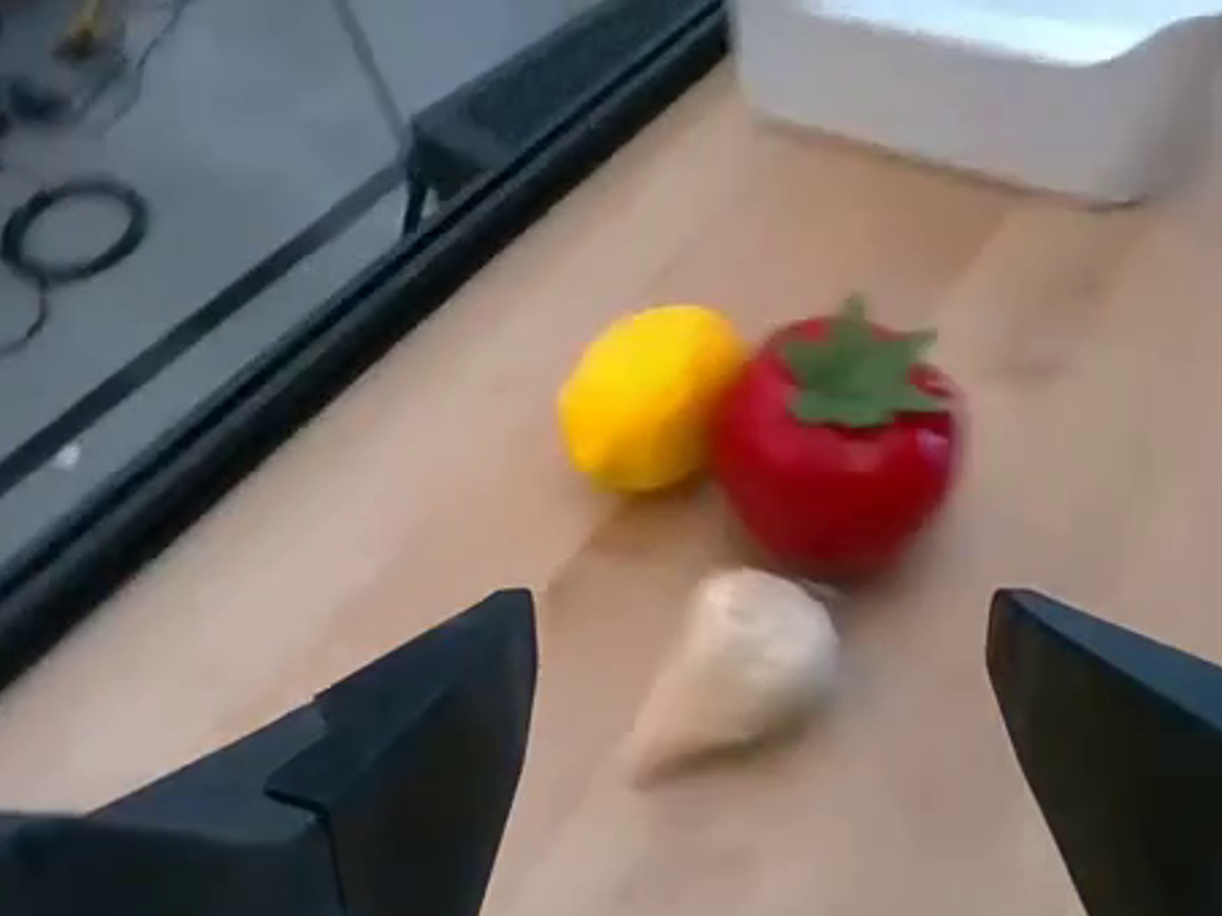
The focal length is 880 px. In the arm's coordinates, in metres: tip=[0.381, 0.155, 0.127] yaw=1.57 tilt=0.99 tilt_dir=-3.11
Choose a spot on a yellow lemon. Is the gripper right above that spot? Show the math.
Yellow lemon: at (638, 397)
Where the gripper would land: (750, 887)
Gap right in the image ≈ -0.027 m
Gap up in the image ≈ 0.120 m
Image right, in the arm's axes = (cos(yaw), sin(yaw)) = (cos(1.57), sin(1.57)) = (0.001, 1.000)
Image up, in the arm's axes = (-sin(yaw), cos(yaw)) = (-1.000, 0.001)
Move = gap right · image right + gap up · image up = -0.027 · (0.001, 1.000) + 0.120 · (-1.000, 0.001) = (-0.120, -0.027) m
Target = tip + move = (0.381, 0.155) + (-0.120, -0.027) = (0.261, 0.128) m
Distance to move = √((-0.120)² + (-0.027)²) = 0.123 m
Lined up (within 0.02 m)? 0.123 ≥ 0.02, so no
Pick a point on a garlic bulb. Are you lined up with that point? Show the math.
Garlic bulb: at (746, 676)
Where the gripper would land: (750, 887)
Gap right in the image ≈ 0.000 m
Gap up in the image ≈ 0.040 m
Image right, in the arm's axes = (cos(yaw), sin(yaw)) = (cos(1.57), sin(1.57)) = (0.001, 1.000)
Image up, in the arm's axes = (-sin(yaw), cos(yaw)) = (-1.000, 0.001)
Move = gap right · image right + gap up · image up = 0.000 · (0.001, 1.000) + 0.040 · (-1.000, 0.001) = (-0.040, 0.000) m
Target = tip + move = (0.381, 0.155) + (-0.040, 0.000) = (0.341, 0.155) m
Distance to move = √((-0.040)² + 0.000²) = 0.040 m
Lined up (within 0.02 m)? 0.040 ≥ 0.02, so no
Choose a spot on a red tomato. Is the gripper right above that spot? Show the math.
Red tomato: at (835, 432)
Where the gripper would land: (750, 887)
Gap right in the image ≈ 0.024 m
Gap up in the image ≈ 0.092 m
Image right, in the arm's axes = (cos(yaw), sin(yaw)) = (cos(1.57), sin(1.57)) = (0.001, 1.000)
Image up, in the arm's axes = (-sin(yaw), cos(yaw)) = (-1.000, 0.001)
Move = gap right · image right + gap up · image up = 0.024 · (0.001, 1.000) + 0.092 · (-1.000, 0.001) = (-0.092, 0.024) m
Target = tip + move = (0.381, 0.155) + (-0.092, 0.024) = (0.289, 0.179) m
Distance to move = √((-0.092)² + 0.024²) = 0.095 m
Lined up (within 0.02 m)? 0.095 ≥ 0.02, so no
